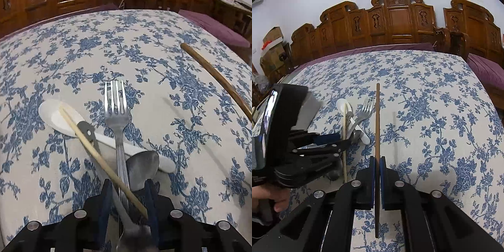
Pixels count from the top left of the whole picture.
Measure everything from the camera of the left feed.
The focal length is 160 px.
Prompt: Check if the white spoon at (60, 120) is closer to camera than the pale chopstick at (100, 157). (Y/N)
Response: N

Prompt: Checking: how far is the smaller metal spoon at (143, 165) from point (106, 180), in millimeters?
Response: approx. 36 mm

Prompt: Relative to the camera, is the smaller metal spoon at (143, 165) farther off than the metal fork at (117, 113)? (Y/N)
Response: N

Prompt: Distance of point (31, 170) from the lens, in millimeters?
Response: approx. 138 mm

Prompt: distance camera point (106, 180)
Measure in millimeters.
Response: approx. 116 mm

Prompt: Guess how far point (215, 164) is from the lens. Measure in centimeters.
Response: approx. 14.7 cm

